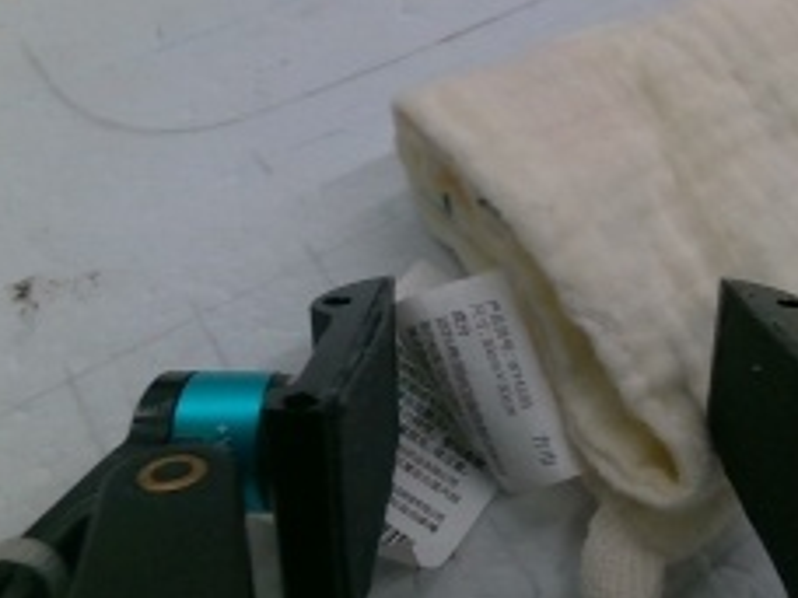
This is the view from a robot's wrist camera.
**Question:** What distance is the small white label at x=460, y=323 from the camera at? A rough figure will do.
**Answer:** 10 centimeters

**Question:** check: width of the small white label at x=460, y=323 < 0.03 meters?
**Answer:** Yes

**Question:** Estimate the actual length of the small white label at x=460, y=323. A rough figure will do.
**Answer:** 3 centimeters

